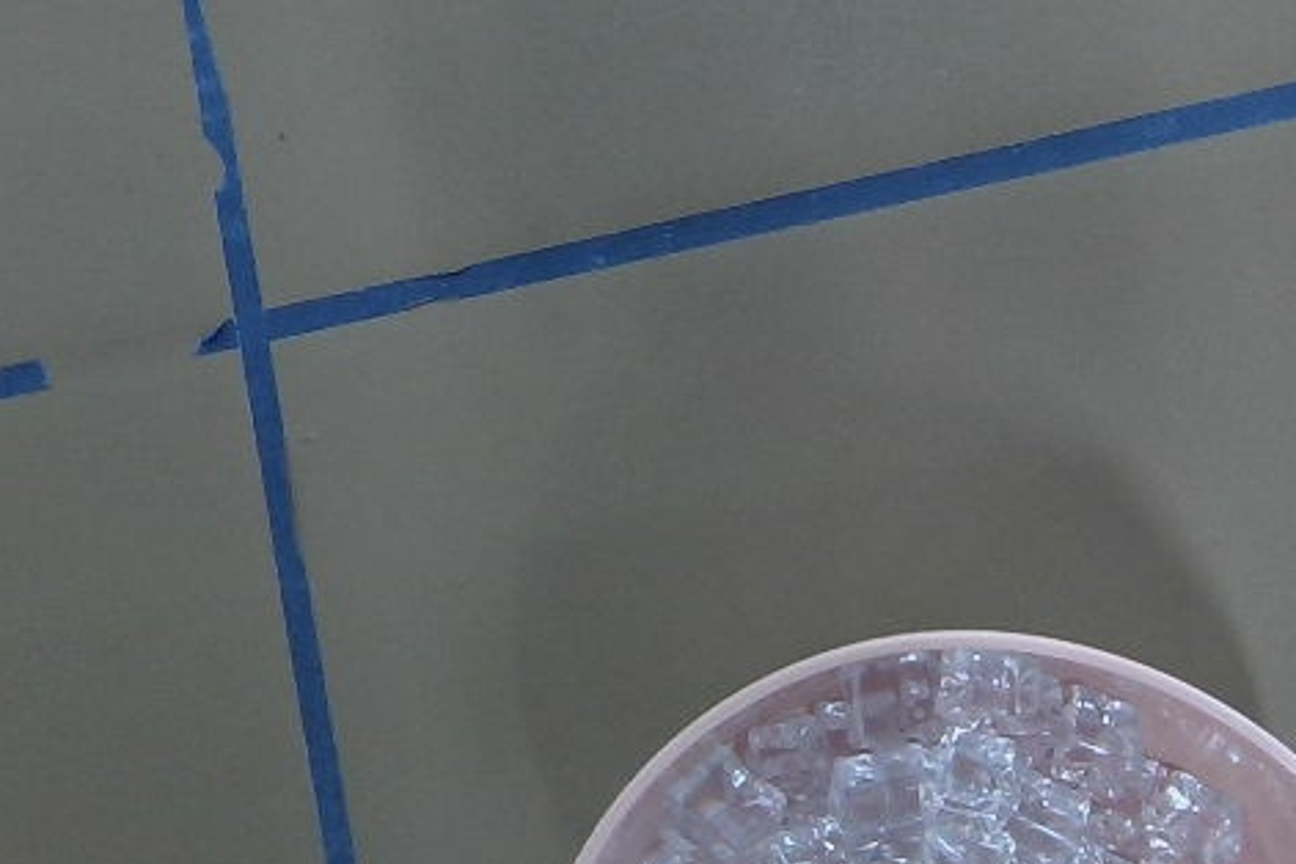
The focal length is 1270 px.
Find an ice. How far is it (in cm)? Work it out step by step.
Pixel: (942, 854)
Opposite edges: (667, 819), (1239, 819)
Span in the image = 1239 - 667 = 572 px
Actual span ~ 14.4 cm
Depth = focal length * actual span / span in the image = 1270 * 14.4 / 572 = 32.0 cm
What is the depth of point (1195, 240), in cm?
36.5
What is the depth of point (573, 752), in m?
0.384
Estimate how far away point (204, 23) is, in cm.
40.7
